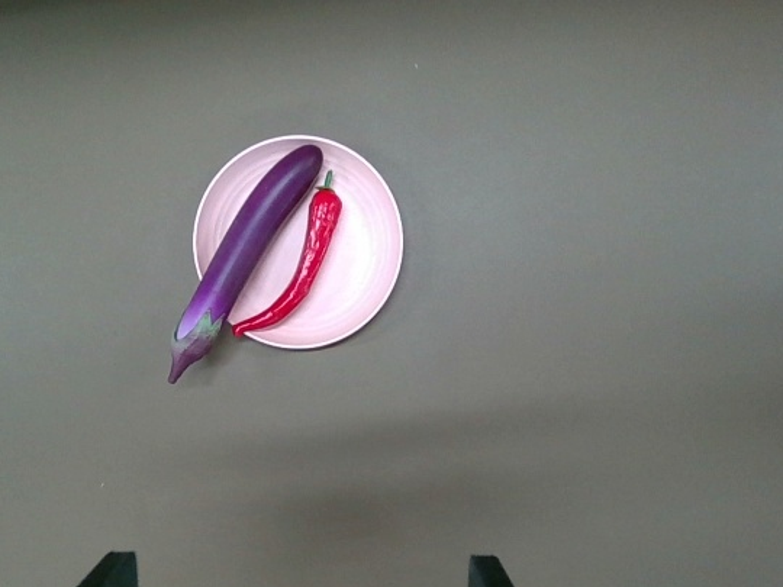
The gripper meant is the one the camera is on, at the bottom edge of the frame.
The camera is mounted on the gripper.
What is the two-direction offset between the gripper axis and the pink plate @ 366,261?
[A] left by 3 centimeters; down by 12 centimeters [B] right by 3 centimeters; up by 12 centimeters [C] right by 3 centimeters; down by 12 centimeters [D] left by 3 centimeters; up by 12 centimeters
Answer: B
What's the distance to the pink plate @ 366,261 from the camera position?
[A] 54 centimeters [B] 33 centimeters [C] 20 centimeters
Answer: A
